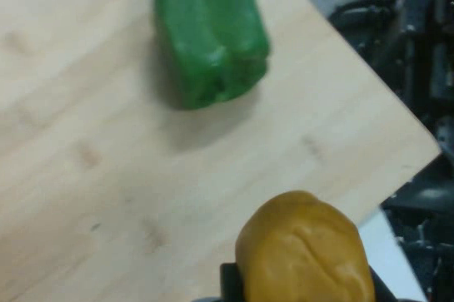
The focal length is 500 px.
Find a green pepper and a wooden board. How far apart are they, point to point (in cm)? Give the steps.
Green pepper: at (214, 42), depth: about 30.5 cm
Wooden board: at (99, 200), depth: about 34.1 cm
Gap across the image: about 12.3 cm
Depth gap = 34.1 - 30.5 = 3.6 cm
Distance = sqrt(gap across the image^2 + depth gap^2) = sqrt(12.3^2 + 3.6^2) = 12.8 cm
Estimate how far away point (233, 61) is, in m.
0.306
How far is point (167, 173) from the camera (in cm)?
34.7
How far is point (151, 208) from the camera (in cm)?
34.1
